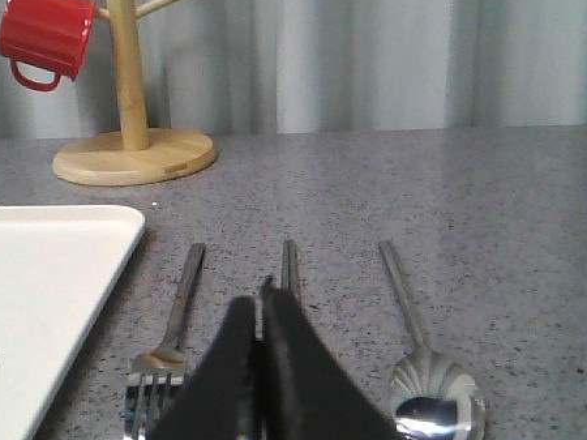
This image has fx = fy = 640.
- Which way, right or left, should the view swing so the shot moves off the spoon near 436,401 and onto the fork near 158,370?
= left
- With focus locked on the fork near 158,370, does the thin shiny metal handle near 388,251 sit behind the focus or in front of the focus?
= behind the focus
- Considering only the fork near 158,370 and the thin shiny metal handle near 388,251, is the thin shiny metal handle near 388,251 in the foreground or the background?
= the background
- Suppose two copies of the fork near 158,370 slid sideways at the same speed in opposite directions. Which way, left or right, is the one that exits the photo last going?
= right
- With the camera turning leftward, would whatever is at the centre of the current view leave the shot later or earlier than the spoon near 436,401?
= later
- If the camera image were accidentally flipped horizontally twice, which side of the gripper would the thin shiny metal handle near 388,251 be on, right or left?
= right
